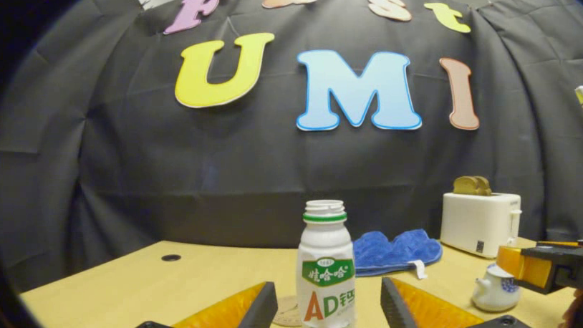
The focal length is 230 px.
Depth reading at the round brown coaster at column 289, row 311?
1. 41.5 cm 2. 62.2 cm 3. 93.2 cm 4. 27.7 cm
4
How far away does the green-and-orange label at column 327, row 281 sit from the point where this was shot?
1. 17.0 cm 2. 3.7 cm 3. 10.2 cm 4. 6.2 cm
1
does the point at column 341, row 69 sit closer to the lens than the point at column 365, row 314 does
1. No 2. Yes
1
So how far away from us is the point at column 220, row 192 in this picture?
1. 22.2 cm 2. 61.8 cm 3. 37.0 cm
2
I need the depth offset of the point at column 181, row 162 relative to the point at column 505, row 201, please.
1. 31.7 cm 2. 66.7 cm 3. 15.1 cm
1
Camera distance of the point at column 212, row 316?
1. 8.8 cm 2. 5.2 cm
1
